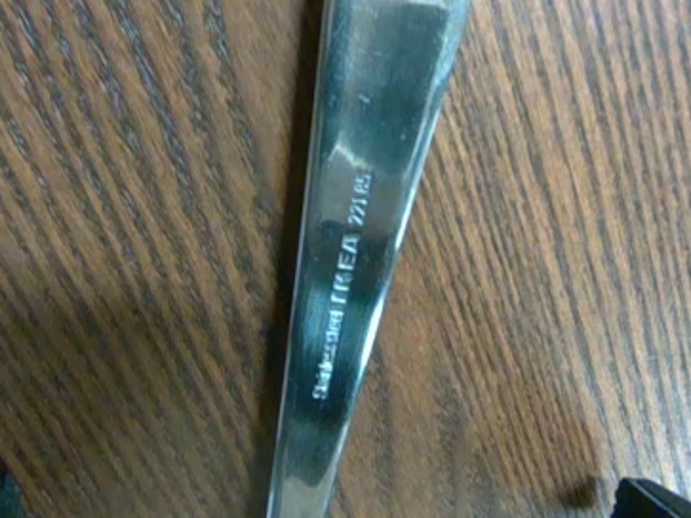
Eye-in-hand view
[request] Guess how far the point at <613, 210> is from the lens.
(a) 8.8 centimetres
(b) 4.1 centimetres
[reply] a
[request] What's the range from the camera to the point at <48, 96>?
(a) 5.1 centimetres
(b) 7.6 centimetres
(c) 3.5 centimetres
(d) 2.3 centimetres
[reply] b
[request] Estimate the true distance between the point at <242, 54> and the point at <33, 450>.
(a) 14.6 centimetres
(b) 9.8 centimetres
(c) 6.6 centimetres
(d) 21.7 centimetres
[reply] c
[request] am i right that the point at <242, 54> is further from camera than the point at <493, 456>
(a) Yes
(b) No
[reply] b
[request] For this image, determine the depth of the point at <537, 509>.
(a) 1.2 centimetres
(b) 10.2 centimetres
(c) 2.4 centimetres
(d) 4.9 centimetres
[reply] b
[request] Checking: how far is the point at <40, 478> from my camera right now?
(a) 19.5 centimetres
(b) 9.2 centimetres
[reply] b
